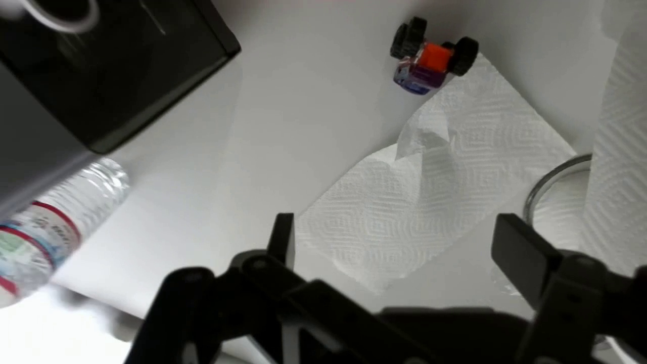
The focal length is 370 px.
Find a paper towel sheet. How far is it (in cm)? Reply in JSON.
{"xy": [477, 147], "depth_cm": 38.0}
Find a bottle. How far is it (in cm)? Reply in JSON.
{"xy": [43, 233], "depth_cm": 31.6}
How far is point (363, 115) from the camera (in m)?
0.374
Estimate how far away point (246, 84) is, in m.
0.364
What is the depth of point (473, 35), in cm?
32.6
